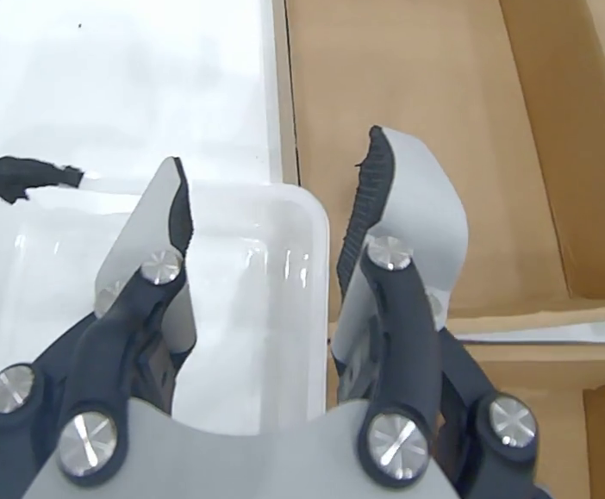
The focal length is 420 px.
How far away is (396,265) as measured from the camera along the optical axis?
0.295 ft

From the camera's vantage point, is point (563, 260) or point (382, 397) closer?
point (382, 397)

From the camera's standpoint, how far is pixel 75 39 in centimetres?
27.3

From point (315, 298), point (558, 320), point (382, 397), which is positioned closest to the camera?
point (382, 397)

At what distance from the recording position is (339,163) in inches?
11.55

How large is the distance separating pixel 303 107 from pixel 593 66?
20.1 cm

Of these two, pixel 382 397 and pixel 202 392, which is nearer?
pixel 382 397

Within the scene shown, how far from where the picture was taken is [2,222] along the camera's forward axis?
0.254 meters

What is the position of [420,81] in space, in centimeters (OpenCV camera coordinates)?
(9.2, -13.0, 31.0)

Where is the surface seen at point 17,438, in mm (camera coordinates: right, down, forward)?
(-46, 30, 67)

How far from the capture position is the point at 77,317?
0.261 meters

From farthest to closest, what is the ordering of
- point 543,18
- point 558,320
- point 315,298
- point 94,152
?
point 543,18 > point 94,152 > point 558,320 > point 315,298

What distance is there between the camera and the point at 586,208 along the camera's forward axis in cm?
29.3

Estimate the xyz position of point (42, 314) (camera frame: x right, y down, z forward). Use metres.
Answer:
(-0.164, 0.042, 0.257)

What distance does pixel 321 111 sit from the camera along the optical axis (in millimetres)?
295

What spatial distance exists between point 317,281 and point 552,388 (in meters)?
0.192

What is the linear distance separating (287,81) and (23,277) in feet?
0.697

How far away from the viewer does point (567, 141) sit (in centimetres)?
29.7

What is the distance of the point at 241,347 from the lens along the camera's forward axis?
0.906 ft

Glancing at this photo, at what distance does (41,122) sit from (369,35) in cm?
25.7

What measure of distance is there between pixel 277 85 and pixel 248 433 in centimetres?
23.0

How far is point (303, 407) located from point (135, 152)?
0.197 metres

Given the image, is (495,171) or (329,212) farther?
(495,171)
